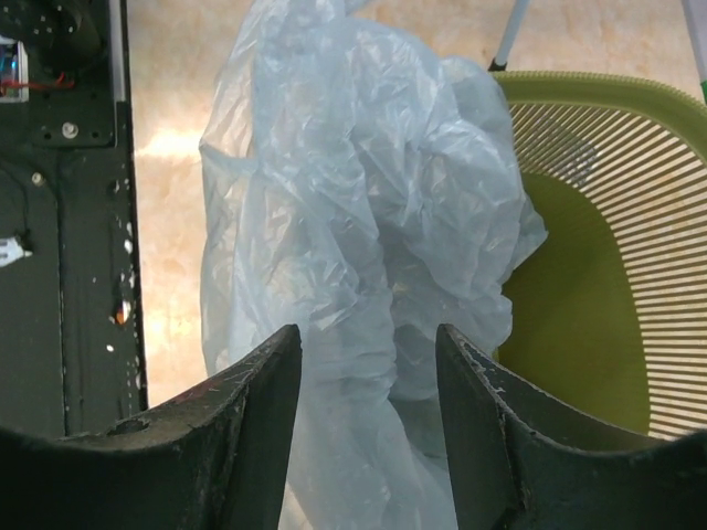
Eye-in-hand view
(1) Which way should the bin at (686, 254) be pushed to move it toward the nearest side edge of the photo, right or left?
Solution: right
(2) Because of the bin at (686, 254), which side of the frame is the safe lane, right or left?
Solution: left
